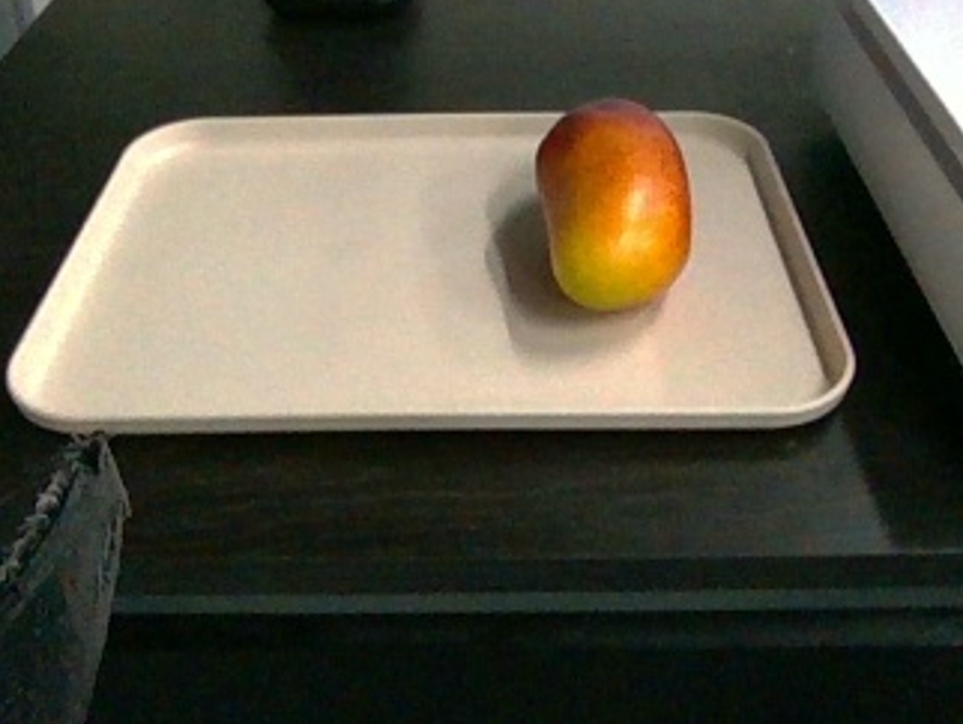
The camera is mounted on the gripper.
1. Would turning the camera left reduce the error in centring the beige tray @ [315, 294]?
yes
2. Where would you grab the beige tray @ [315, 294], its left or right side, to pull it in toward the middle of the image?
right
